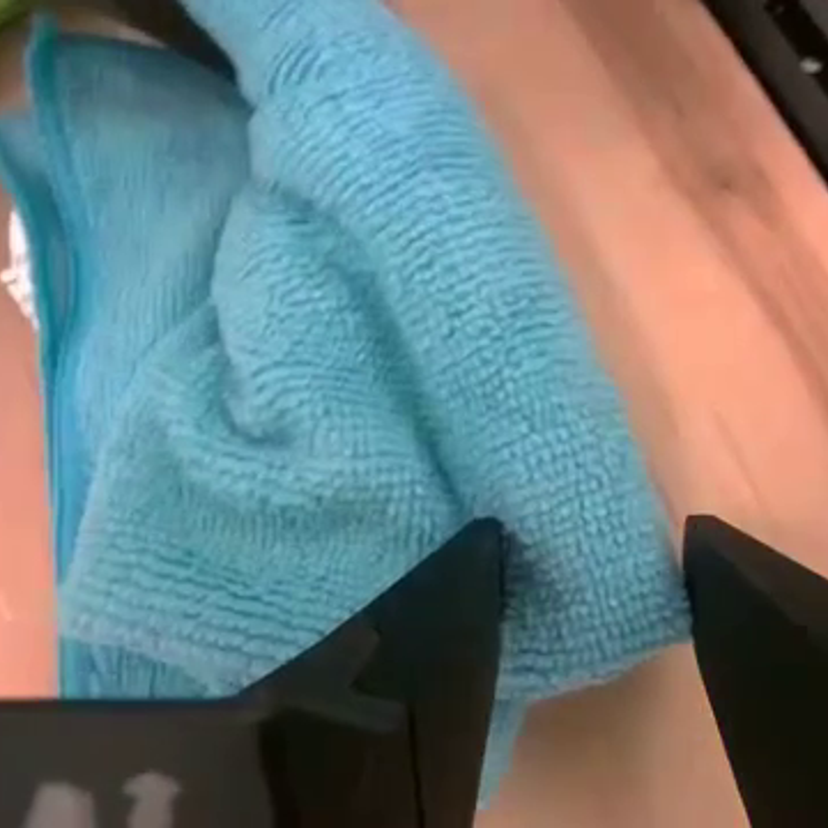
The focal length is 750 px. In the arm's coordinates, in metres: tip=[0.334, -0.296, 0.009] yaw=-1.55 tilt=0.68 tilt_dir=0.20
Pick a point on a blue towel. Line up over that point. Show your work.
Blue towel: at (332, 392)
Spot straight below the gripper: (588, 551)
Gap right in the picture: about -0.038 m
Gap up in the picture: about 0.026 m
Picture right, in the arm's axes = (cos(yaw), sin(yaw)) = (cos(-1.55), sin(-1.55)) = (0.021, -1.000)
Picture up, in the arm's axes = (-sin(yaw), cos(yaw)) = (1.000, 0.021)
Move = gap right * picture right + gap up * picture up = -0.038 * (0.021, -1.000) + 0.026 * (1.000, 0.021) = (0.025, 0.039) m
Goal = tip + move = (0.334, -0.296) + (0.025, 0.039) = (0.359, -0.257) m
Distance to move = sqrt(0.025^2 + 0.039^2) = 0.046 m
Lined up before moving (within 0.02 m)? 0.046 >= 0.02, so no
